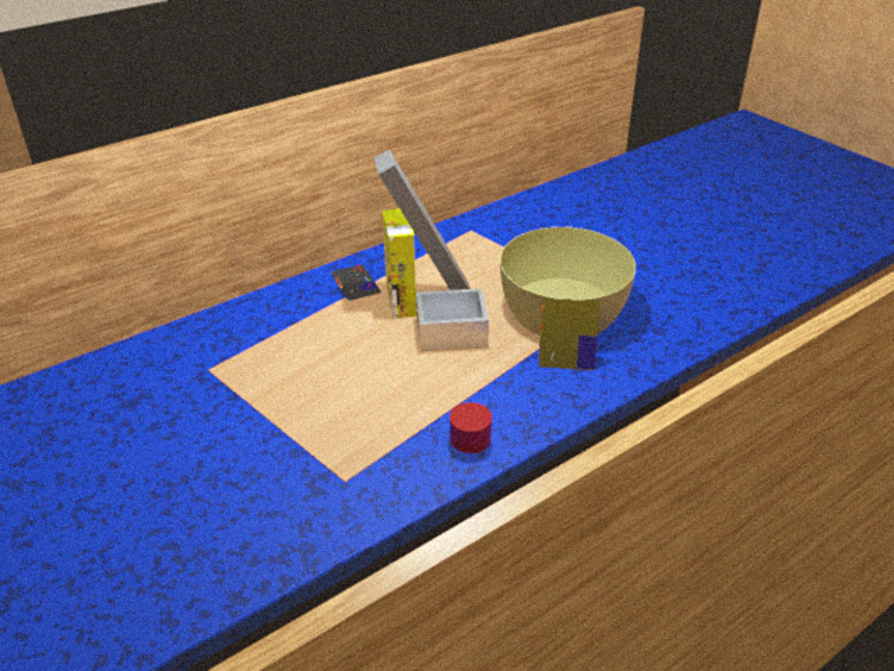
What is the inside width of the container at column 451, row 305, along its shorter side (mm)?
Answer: 63 mm
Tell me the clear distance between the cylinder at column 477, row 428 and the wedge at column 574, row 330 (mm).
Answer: 140 mm
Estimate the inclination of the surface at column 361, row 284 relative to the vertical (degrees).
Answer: 90°
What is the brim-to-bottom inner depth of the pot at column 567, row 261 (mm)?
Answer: 79 mm
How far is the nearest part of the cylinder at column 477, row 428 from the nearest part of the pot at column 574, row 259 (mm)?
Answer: 186 mm
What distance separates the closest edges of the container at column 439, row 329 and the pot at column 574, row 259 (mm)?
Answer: 29 mm
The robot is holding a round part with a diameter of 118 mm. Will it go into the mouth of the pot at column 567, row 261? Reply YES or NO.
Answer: YES
